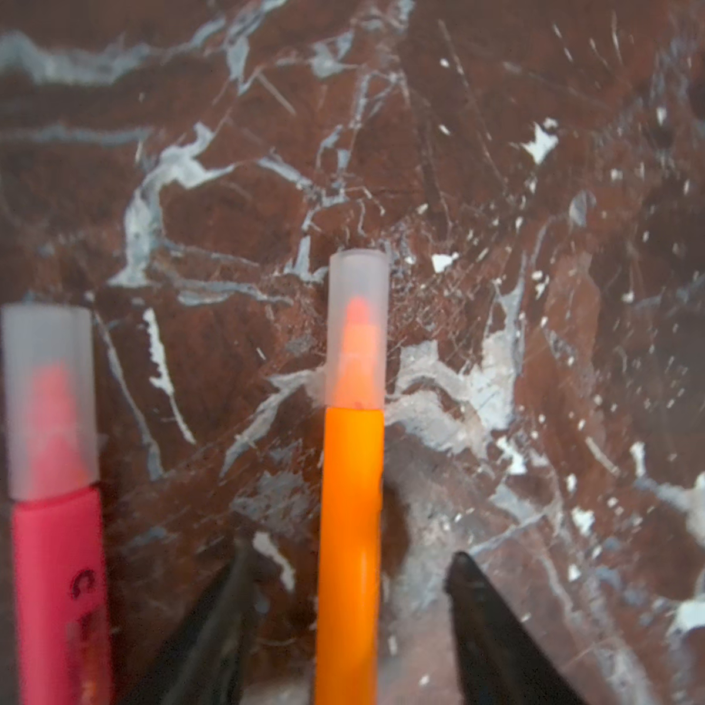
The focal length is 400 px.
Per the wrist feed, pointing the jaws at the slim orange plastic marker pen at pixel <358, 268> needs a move up.
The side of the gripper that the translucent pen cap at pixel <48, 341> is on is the left.
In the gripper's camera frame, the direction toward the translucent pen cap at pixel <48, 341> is up.
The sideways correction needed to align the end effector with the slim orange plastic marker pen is 0.2cm to the right.
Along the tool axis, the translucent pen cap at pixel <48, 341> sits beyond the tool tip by 1.1cm.
